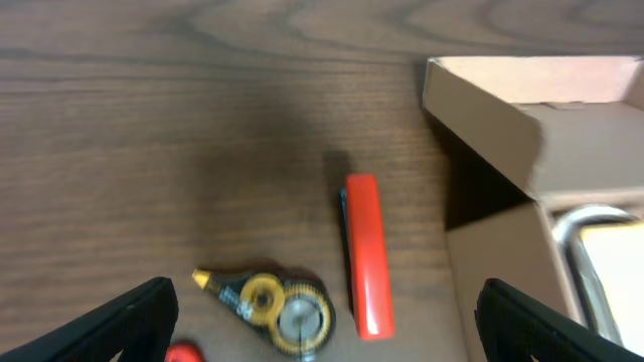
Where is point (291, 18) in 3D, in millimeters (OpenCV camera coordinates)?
(-31, -148, 294)

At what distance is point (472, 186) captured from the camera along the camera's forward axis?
0.882 ft

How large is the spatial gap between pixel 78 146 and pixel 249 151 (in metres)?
0.122

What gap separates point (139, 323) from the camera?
0.257 ft

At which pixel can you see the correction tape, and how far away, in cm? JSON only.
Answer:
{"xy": [272, 308], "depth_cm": 21.0}

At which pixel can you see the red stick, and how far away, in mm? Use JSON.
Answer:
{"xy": [366, 254], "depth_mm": 203}

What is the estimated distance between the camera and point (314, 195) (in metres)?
0.249

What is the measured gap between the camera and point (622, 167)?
19.1 centimetres

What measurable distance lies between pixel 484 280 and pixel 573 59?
21.0cm

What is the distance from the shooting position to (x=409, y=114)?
28.1 centimetres

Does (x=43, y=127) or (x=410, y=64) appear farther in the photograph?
(x=410, y=64)

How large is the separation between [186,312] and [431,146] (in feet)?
0.731

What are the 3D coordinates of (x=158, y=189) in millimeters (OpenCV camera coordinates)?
(-120, 6, 234)

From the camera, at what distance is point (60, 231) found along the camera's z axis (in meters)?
0.217

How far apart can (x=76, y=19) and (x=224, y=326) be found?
27.2cm

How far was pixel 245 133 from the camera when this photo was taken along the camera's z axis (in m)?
0.256

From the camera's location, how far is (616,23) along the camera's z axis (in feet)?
1.152

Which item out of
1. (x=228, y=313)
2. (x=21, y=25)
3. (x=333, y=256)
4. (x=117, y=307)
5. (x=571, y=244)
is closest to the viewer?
(x=117, y=307)

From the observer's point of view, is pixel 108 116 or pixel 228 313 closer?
pixel 228 313
